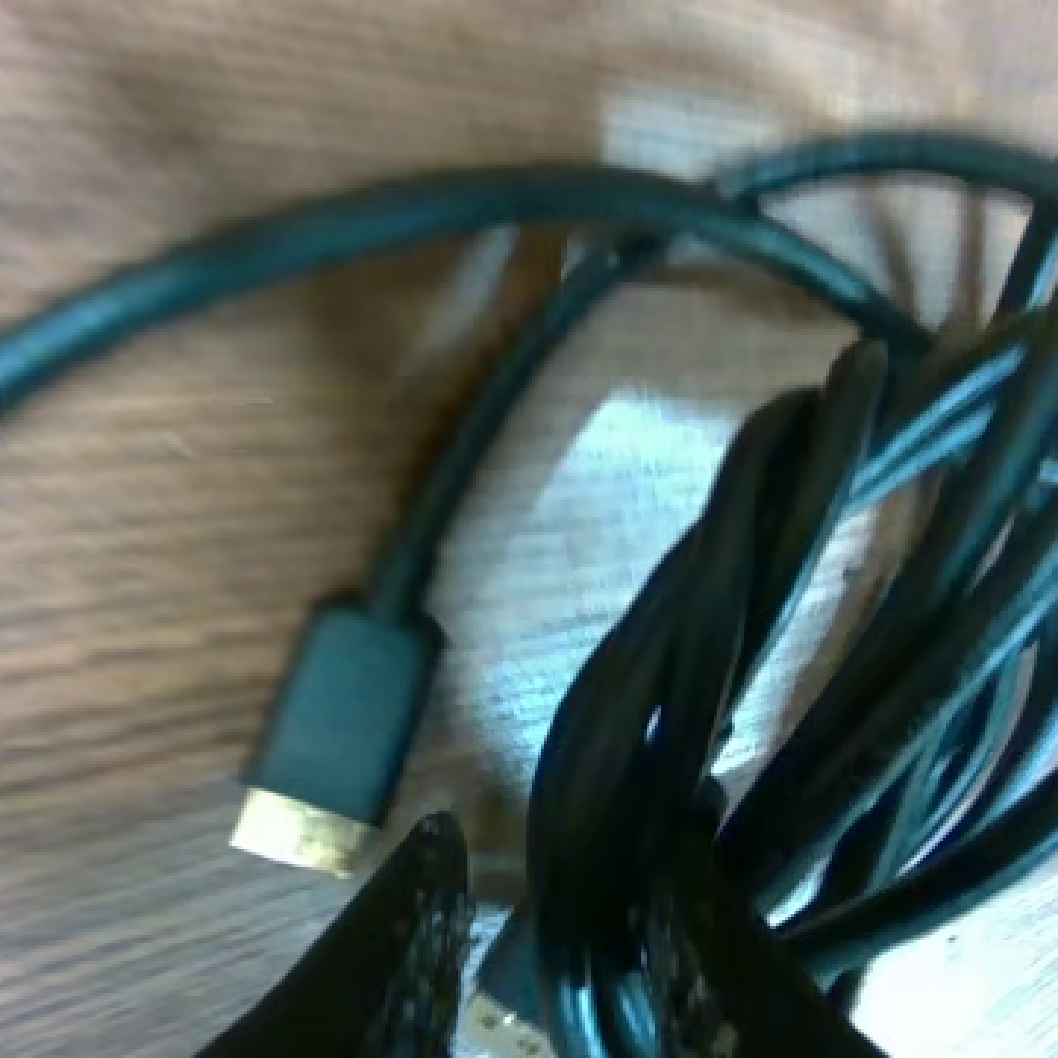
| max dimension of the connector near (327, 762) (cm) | 3 |
